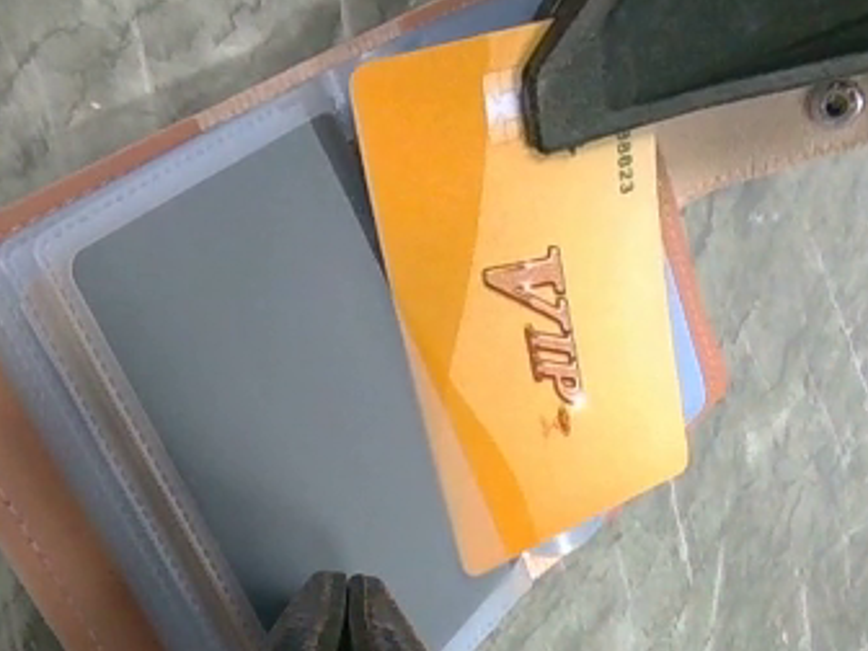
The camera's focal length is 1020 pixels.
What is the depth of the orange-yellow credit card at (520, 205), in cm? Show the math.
Physical size ~ 8.3 cm
Edges: (482, 36), (591, 515)
Size in pixels = sqrt((591 - 482)**2 + (515 - 36)**2) = 491 px
Distance = focal length * physical size / size in pixels = 1020 * 8.3 / 491 = 17.2 cm
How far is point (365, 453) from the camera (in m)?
0.159
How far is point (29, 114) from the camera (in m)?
0.142
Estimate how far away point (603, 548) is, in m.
0.219
